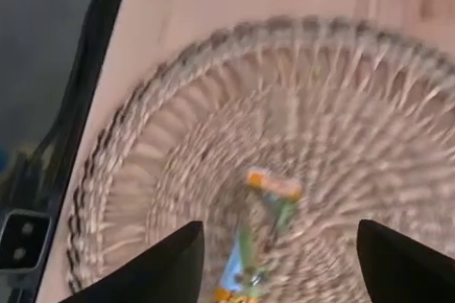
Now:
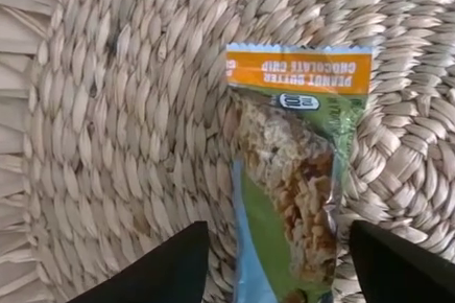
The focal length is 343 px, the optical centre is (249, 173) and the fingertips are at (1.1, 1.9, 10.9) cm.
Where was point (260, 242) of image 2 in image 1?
[243, 245]
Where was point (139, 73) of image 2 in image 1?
[212, 168]
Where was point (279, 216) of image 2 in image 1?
[251, 237]
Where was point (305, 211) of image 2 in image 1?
[263, 237]
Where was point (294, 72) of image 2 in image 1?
[273, 184]
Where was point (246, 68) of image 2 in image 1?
[255, 179]
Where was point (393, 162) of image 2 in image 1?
[307, 231]
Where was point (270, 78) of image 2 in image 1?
[263, 184]
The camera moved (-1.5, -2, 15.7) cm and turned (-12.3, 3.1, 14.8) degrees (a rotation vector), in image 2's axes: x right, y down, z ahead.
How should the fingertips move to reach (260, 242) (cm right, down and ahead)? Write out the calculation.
In image 1: (243, 245)
Lens distortion: small
Without the rotation = (243, 245) rotated by (12.3, -3.1, -14.8) degrees = (234, 173)
Disparity in y = 173 - 242 = -69 px
Pixels from centre = 173 - 173 = 0 px
Depth = (focal length * move down - pixels from centre * move ahead) / disparity = (343 * (-2) - 0 * 15.7) / (-69) = (-686 - 0) / (-69) = -686 / (-69) = 9.9 cm
Right of the camera = (x - centre x) * depth / focal length = (260 - 249) * 9.9 / 343 = 0.3 cm
Down from the camera = (y - centre y) * depth / focal length = (242 - 173) * 9.9 / 343 = 2.0 cm
Offset = (right, down, depth) - fingertips = (0.3, 2.0, 9.9) - (1.1, 1.9, 10.9) = (-0.8, 0.1, -1.0) cm
Between the fingers? yes
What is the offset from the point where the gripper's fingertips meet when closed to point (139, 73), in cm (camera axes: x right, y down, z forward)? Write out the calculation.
In image 1: (212, 168)
Lens distortion: small
Without the rotation = (212, 168) rotated by (12.3, -3.1, -14.8) degrees = (182, 106)
Disparity in x = 182 - 139 = 43 px
Pixels from centre = 182 - 249 = -67 px
Depth = (focal length * move right - pixels from centre * move ahead) / disparity = (343 * (-1.5) - (-67) * 15.7) / 43 = (-514.5 - (-1051.9)) / 43 = 537.4 / 43 = 12.5 cm
Right of the camera = (x - centre x) * depth / focal length = (139 - 249) * 12.5 / 343 = -4.0 cm
Down from the camera = (y - centre y) * depth / focal length = (73 - 173) * 12.5 / 343 = -3.6 cm
Offset = (right, down, depth) - fingertips = (-4.0, -3.6, 12.5) - (1.1, 1.9, 10.9) = (-5.1, -5.5, 1.6) cm
Between the fingers? no
